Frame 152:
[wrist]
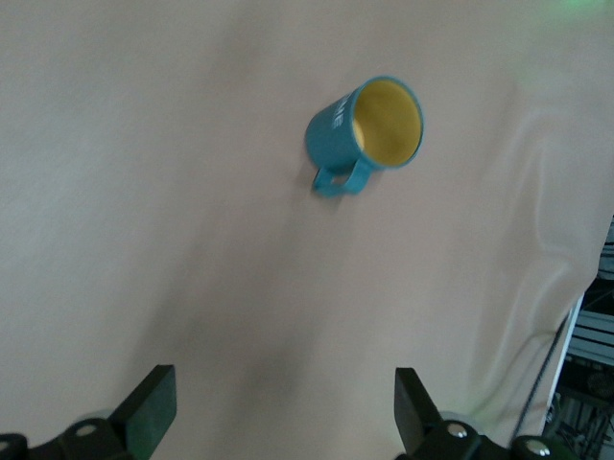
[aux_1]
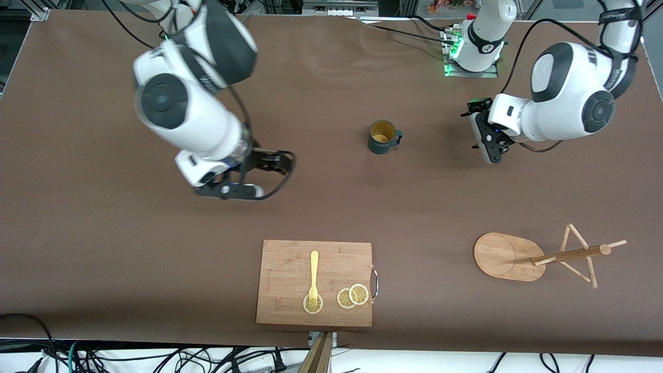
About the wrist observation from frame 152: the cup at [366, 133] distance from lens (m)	0.387
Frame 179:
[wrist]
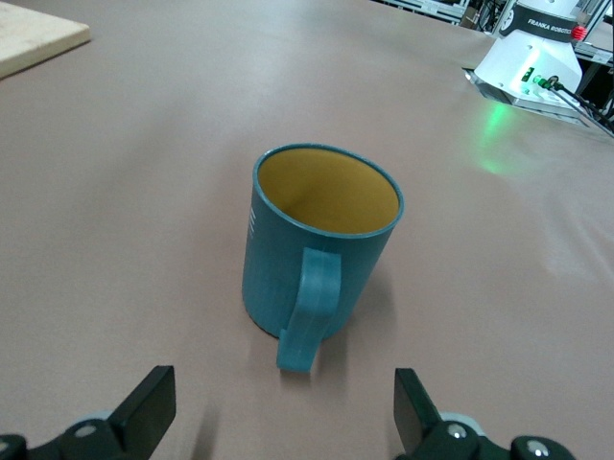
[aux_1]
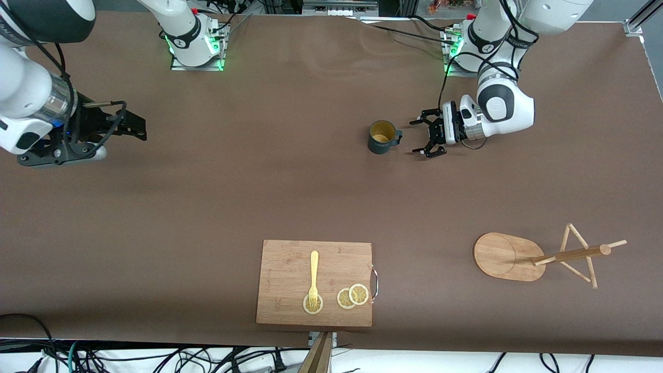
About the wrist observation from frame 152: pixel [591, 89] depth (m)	0.639
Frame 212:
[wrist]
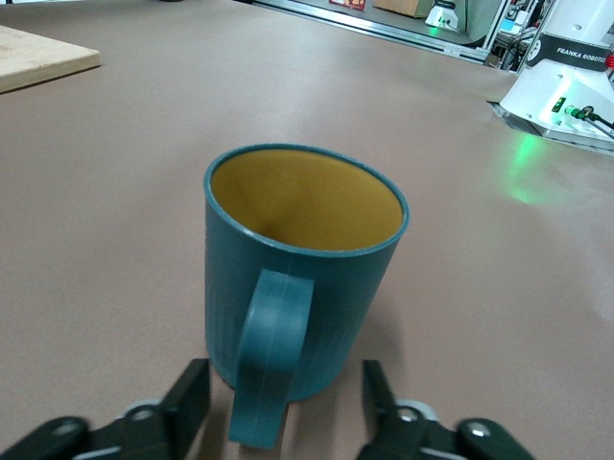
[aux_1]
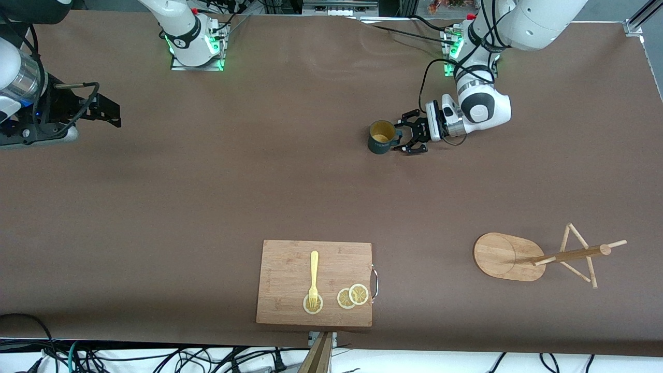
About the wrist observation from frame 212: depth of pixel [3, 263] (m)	0.202
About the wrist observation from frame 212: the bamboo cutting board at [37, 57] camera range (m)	0.427
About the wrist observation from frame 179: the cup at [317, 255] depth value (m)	0.167
